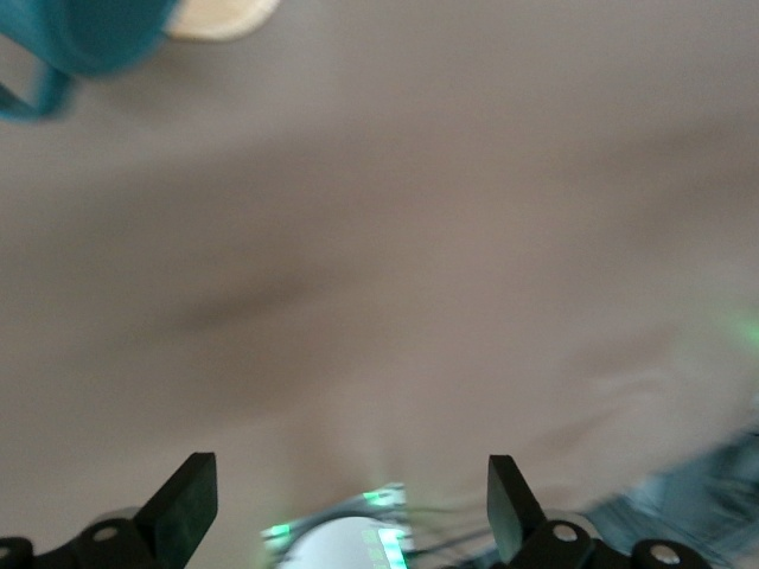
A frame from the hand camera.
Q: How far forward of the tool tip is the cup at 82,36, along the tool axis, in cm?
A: 9.2
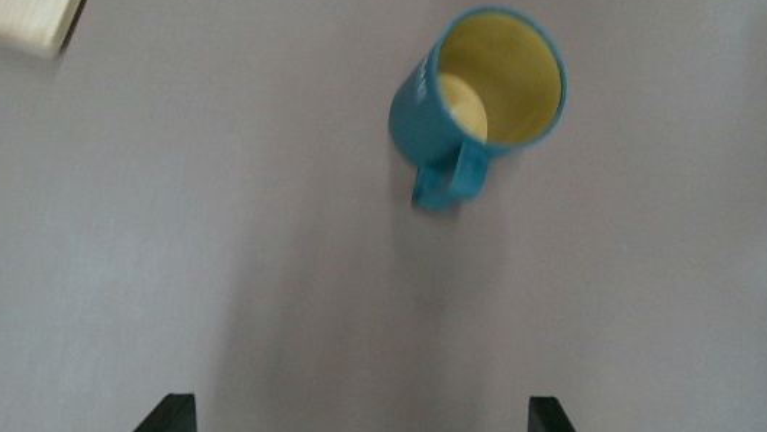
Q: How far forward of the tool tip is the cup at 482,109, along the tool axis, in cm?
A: 21.8
